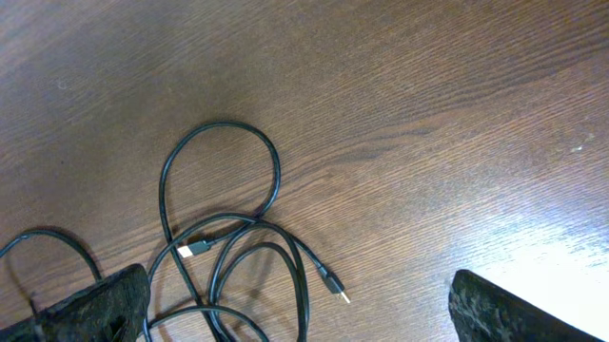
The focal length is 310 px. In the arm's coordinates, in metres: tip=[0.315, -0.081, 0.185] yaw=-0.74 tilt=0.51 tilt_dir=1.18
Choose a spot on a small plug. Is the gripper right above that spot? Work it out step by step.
Small plug: pixel (330, 279)
Spot straight below the gripper: (342, 218)
Error right in the picture ≈ -0.010 m
Error up in the picture ≈ -0.057 m
Picture right, in the arm's axes = (cos(yaw), sin(yaw)) = (cos(-0.74), sin(-0.74)) = (0.738, -0.674)
Picture up, in the arm's axes = (-sin(yaw), cos(yaw)) = (0.674, 0.738)
Move = error right × picture right + error up × picture up = -0.010 × (0.738, -0.674) + (-0.057) × (0.674, 0.738) = (-0.046, -0.035) m
Target = tip + move = (0.315, -0.081) + (-0.046, -0.035) = (0.269, -0.116) m
Distance to move = √((-0.046)² + (-0.035)²) = 0.058 m
Lined up (within 0.02 m)? 0.058 ≥ 0.02, so no
